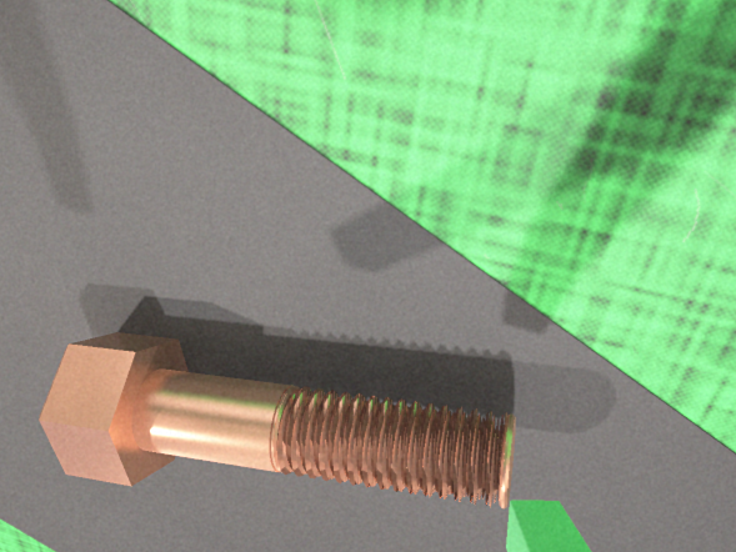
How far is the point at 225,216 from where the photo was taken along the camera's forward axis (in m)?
0.15

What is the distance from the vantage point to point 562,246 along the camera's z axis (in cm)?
12.9

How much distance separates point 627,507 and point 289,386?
0.282ft

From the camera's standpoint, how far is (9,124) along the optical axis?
0.15m

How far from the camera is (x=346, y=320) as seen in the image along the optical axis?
153mm

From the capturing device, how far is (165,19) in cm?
12.4

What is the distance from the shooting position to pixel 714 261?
123 millimetres

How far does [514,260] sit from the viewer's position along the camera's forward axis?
5.26 inches

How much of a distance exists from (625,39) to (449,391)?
8.5 centimetres

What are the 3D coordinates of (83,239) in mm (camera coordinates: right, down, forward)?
(-67, -9, 161)

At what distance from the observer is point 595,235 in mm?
126

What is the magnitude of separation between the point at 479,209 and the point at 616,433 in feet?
0.20

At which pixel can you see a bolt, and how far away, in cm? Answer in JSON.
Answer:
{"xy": [259, 426], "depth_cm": 14.7}

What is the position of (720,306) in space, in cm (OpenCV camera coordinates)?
(6.6, 0.6, 12.8)

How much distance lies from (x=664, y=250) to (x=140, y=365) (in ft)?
0.37
